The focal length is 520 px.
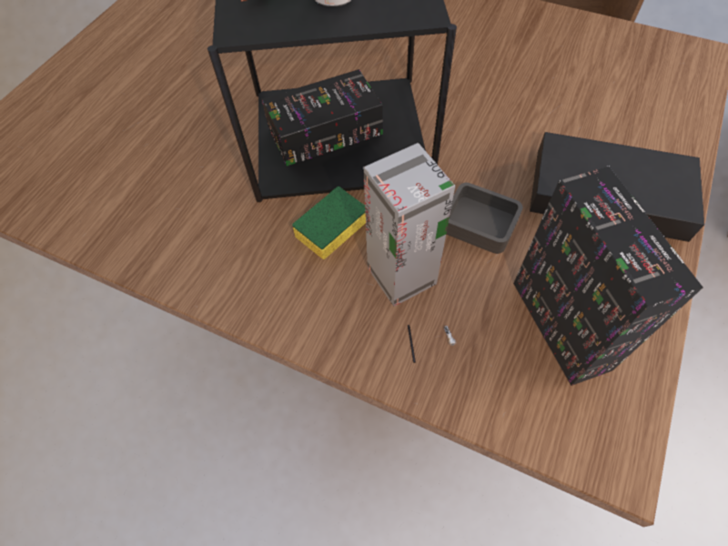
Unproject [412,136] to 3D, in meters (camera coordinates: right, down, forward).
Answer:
(0.080, -0.226, 0.861)

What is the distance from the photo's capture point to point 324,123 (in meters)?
0.79

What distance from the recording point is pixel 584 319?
22.43 inches

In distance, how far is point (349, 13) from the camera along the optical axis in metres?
0.61

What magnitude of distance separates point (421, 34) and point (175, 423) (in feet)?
3.93

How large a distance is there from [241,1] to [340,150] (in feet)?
0.93

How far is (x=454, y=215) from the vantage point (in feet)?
2.56

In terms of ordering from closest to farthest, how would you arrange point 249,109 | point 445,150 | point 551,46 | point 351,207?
1. point 351,207
2. point 445,150
3. point 249,109
4. point 551,46

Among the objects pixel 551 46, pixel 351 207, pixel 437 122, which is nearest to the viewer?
pixel 437 122

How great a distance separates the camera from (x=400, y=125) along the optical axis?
875 mm

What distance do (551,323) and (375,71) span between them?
1.874 feet

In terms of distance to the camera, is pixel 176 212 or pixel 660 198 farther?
pixel 176 212

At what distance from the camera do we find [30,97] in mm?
945

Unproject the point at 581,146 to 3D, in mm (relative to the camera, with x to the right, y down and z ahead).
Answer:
(328, -191, 791)

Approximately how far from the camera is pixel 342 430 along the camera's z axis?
1379 millimetres

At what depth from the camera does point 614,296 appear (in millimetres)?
504

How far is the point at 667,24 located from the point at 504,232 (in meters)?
2.07

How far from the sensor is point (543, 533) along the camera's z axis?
1.24 m

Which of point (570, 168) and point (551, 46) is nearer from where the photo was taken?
point (570, 168)

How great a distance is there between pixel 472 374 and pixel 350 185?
1.126 feet

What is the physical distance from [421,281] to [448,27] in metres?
0.31

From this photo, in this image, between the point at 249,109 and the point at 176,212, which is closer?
the point at 176,212

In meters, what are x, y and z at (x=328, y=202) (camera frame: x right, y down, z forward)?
(-0.053, -0.103, 0.764)
